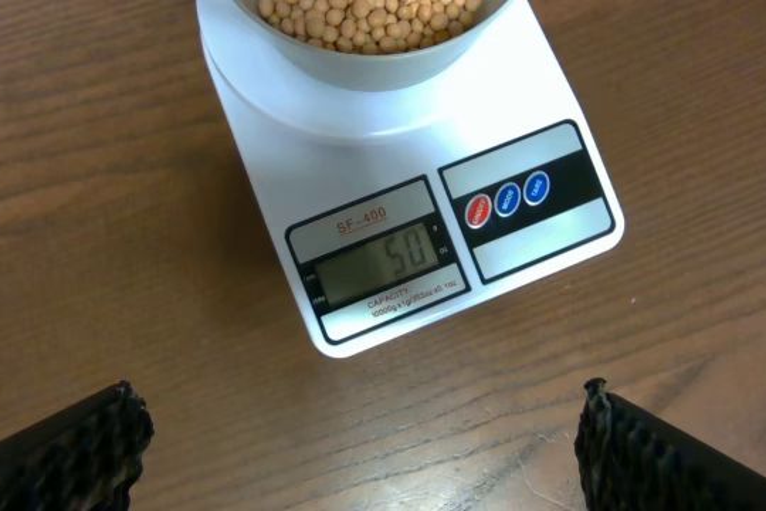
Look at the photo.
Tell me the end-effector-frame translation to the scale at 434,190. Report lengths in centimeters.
Right 3.1 cm; up 0.8 cm; forward 12.8 cm.
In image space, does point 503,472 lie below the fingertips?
Yes.
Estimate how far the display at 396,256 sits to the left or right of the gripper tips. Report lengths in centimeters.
Right 1.4 cm.
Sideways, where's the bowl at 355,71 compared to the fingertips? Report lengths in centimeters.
Left 0.4 cm.
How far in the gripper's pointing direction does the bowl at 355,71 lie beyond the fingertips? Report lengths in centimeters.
Around 11.3 cm.
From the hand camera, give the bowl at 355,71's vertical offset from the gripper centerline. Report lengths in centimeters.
Up 5.9 cm.
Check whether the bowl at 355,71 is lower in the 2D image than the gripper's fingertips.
No.
